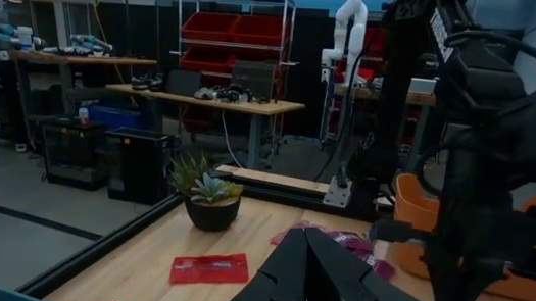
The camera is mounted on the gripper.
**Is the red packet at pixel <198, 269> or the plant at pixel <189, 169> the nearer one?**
the red packet

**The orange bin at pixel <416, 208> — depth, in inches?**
18.8 inches

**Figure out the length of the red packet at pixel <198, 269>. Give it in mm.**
111 millimeters

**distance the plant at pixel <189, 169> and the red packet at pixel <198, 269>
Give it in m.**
0.183 meters

